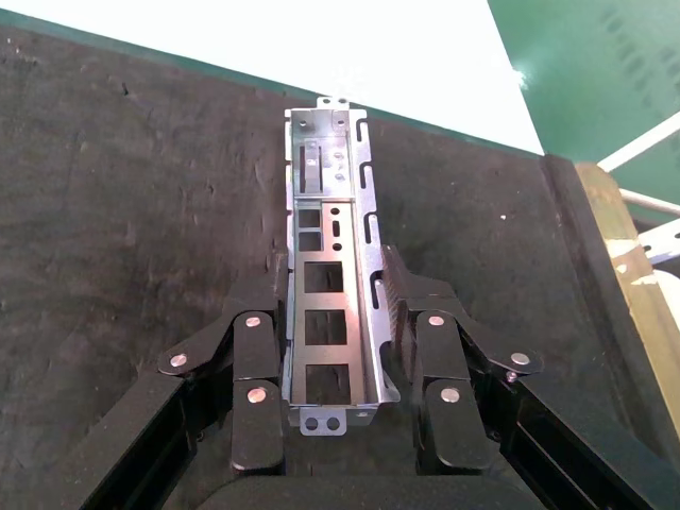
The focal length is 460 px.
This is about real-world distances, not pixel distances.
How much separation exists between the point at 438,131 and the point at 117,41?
17.9cm

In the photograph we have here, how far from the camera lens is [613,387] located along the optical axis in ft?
0.861

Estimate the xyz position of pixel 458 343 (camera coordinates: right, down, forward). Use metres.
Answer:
(0.028, 0.021, 0.112)

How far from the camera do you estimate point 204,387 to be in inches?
4.19

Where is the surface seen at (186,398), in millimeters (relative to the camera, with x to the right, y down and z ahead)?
(-34, 32, 99)

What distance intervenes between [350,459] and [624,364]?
171mm

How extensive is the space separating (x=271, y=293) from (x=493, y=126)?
258 mm

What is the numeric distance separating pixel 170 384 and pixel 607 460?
0.278 feet

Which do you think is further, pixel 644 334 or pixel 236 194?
pixel 644 334

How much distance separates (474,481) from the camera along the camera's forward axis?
0.231ft

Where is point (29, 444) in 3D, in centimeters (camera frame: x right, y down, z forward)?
(-9.1, 5.6, 12.7)

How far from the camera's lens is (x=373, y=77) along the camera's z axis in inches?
11.41

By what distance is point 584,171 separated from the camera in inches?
12.48

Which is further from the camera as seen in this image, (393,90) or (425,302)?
(393,90)

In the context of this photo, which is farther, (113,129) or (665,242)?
(665,242)

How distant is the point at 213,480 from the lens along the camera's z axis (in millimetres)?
152

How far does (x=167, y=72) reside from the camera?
8.19 inches

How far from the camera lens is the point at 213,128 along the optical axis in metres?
0.208

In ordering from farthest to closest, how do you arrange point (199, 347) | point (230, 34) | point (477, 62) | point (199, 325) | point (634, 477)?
point (477, 62)
point (230, 34)
point (199, 325)
point (199, 347)
point (634, 477)

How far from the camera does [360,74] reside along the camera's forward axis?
284 millimetres

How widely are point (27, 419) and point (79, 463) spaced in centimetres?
7.3

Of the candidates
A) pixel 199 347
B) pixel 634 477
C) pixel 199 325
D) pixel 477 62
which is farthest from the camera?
pixel 477 62

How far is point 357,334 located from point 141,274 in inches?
3.25
